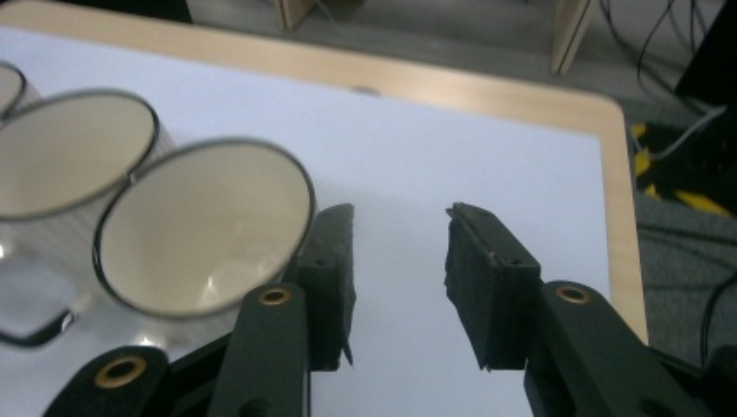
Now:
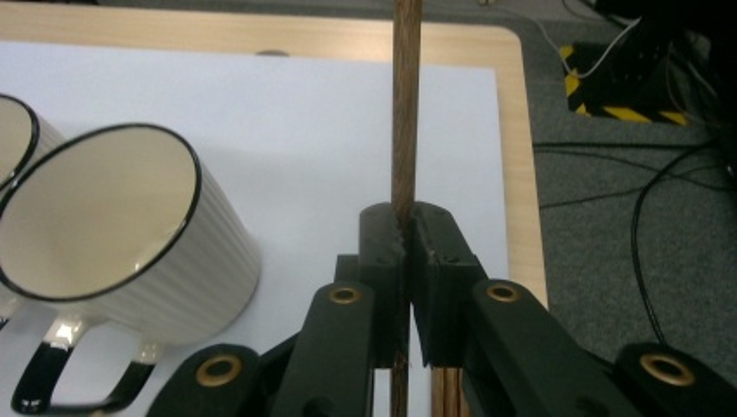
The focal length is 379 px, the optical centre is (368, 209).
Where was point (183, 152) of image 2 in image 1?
[295, 173]
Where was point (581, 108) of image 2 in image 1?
[650, 189]
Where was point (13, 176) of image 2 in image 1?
[126, 173]
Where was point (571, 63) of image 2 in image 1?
[642, 142]
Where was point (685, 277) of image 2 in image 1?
out of view
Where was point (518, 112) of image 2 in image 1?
[621, 186]
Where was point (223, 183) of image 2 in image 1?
hidden
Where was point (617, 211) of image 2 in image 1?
[686, 306]
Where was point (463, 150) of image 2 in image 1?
[563, 218]
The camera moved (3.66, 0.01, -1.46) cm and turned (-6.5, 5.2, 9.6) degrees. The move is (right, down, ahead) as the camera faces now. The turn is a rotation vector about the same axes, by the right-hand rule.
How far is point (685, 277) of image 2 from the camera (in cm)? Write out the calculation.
Same point in image 1: out of view, so can't triangulate
Depth by eye ≈ 93.6 cm
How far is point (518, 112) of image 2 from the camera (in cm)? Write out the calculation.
Same point in image 1: (621, 186)
Lens distortion: small
With the camera's turn undone = (621, 186) rotated by (6.5, -5.2, -9.6) degrees = (568, 107)
Disparity in x = 568 - 518 = 50 px
Pixels from centre = 568 - 368 = 200 px
Depth = (focal length × move right - pixels from centre × move ahead) / disparity = (379 × 3.66 - 200 × (-1.46)) / 50 = (1387.14 - (-292)) / 50 = 1679.14 / 50 = 33.6 cm
